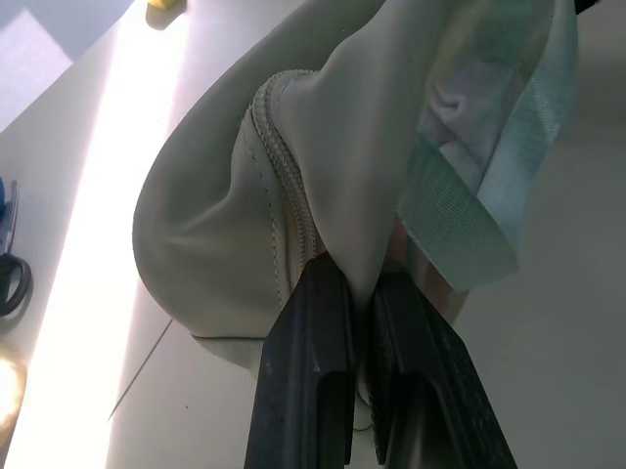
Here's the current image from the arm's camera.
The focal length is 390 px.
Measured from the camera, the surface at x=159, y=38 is 489 mm away.
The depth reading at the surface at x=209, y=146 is 103 mm.
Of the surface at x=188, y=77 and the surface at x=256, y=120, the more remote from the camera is the surface at x=188, y=77.
